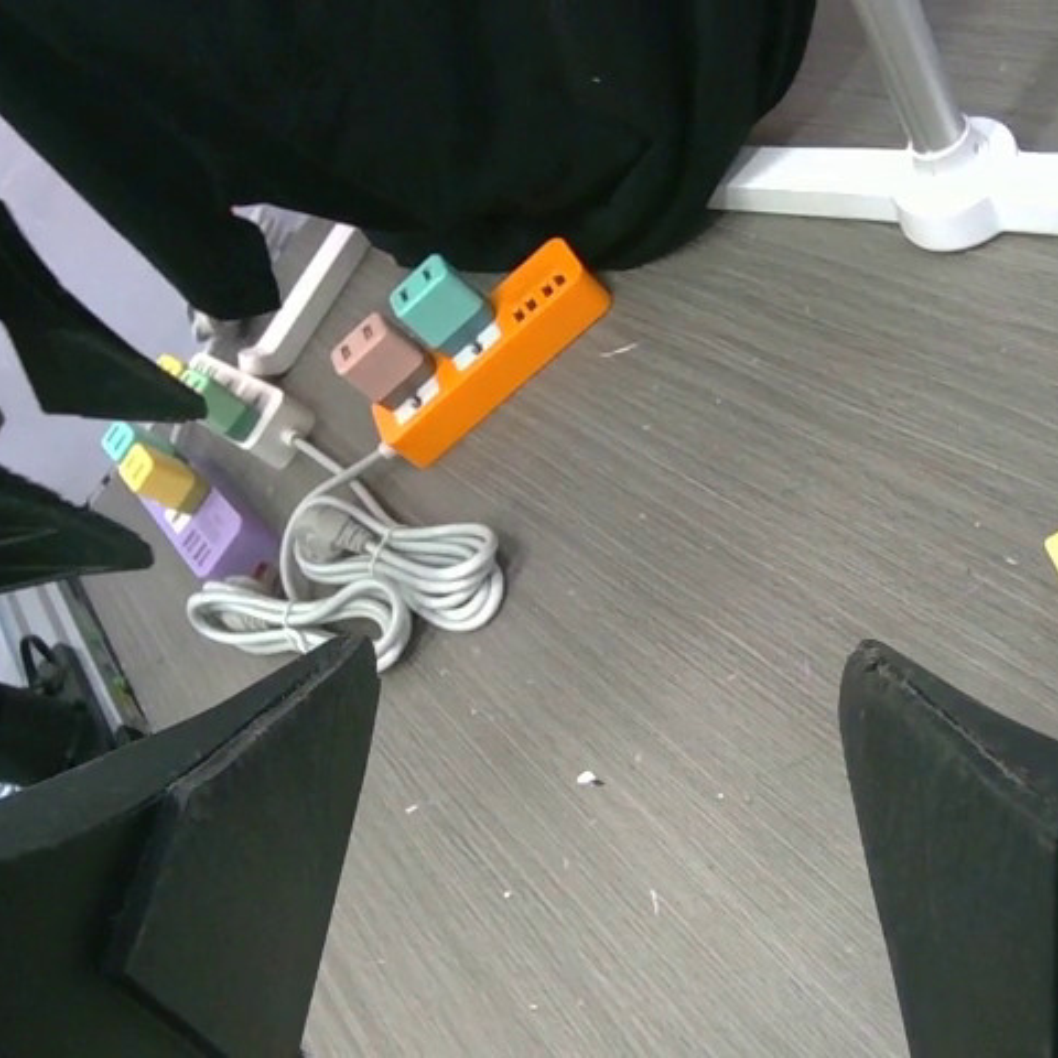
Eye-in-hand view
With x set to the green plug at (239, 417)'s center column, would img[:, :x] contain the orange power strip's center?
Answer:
No.
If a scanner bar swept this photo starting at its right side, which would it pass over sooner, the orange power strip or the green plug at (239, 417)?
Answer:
The orange power strip.
